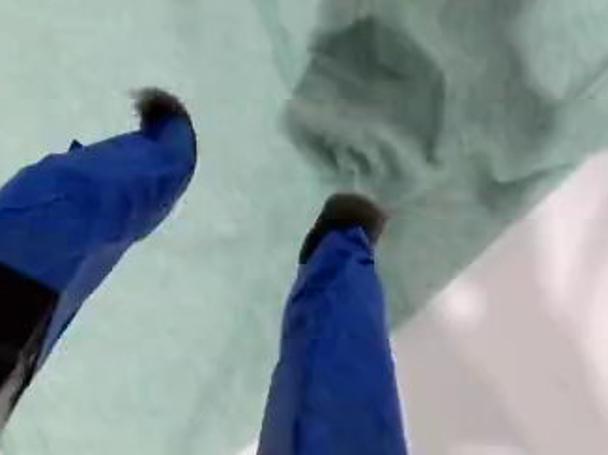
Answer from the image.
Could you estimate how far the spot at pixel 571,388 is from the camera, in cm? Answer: Estimated at 26.2cm.
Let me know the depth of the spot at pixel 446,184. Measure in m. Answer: I'd estimate 0.257m.
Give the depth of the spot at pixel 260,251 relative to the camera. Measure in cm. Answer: About 30.9cm from the camera.
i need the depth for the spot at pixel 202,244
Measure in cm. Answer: Its depth is about 31.8cm.
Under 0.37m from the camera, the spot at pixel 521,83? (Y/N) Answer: Y.
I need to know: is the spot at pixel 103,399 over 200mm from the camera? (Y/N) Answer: Y.
